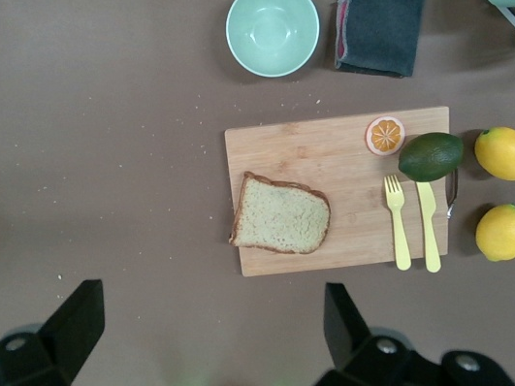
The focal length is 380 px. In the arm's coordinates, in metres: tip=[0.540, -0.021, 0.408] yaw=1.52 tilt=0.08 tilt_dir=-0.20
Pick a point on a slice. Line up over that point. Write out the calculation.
Slice: at (281, 214)
Spot straight below the gripper: (234, 144)
Gap right in the image ≈ 0.068 m
Gap up in the image ≈ -0.105 m
Image right, in the arm's axes = (cos(yaw), sin(yaw)) = (cos(1.52), sin(1.52)) = (0.051, 0.999)
Image up, in the arm's axes = (-sin(yaw), cos(yaw)) = (-0.999, 0.051)
Move = gap right · image right + gap up · image up = 0.068 · (0.051, 0.999) + (-0.105) · (-0.999, 0.051) = (0.108, 0.063) m
Goal = tip + move = (0.540, -0.021) + (0.108, 0.063) = (0.648, 0.042) m
Length of the move = √(0.108² + 0.063²) = 0.125 m
Lined up already (within 0.02 m)? 0.125 ≥ 0.02, so no
